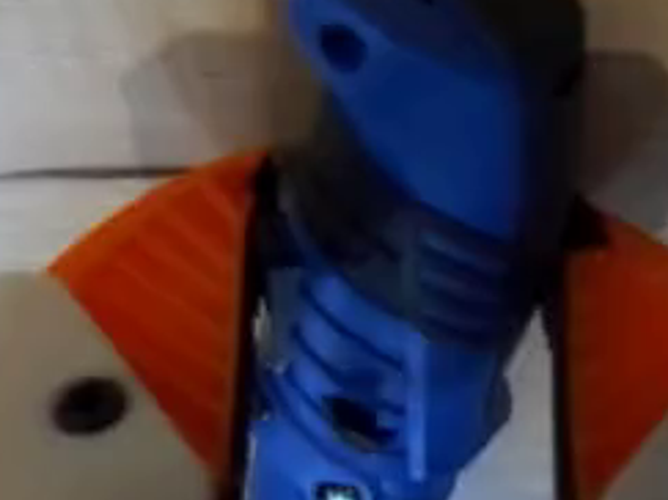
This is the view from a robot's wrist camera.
Question: Give me the depth of the spot at (479,116). I need it in meters.
Answer: approx. 0.155 meters

Question: Could you work out the distance between the spot at (270,468) and the spot at (479,116) in meters?
Answer: approx. 0.091 meters

Question: In terms of distance to the camera, which is greater: the spot at (493,185) or the spot at (284,116)?
Answer: the spot at (284,116)

Question: Which one is closer up, the spot at (270,468) or the spot at (185,215)?
Answer: the spot at (185,215)

Question: I'd like the distance from the camera to the spot at (666,199). I need it in meters.
Answer: approx. 0.197 meters

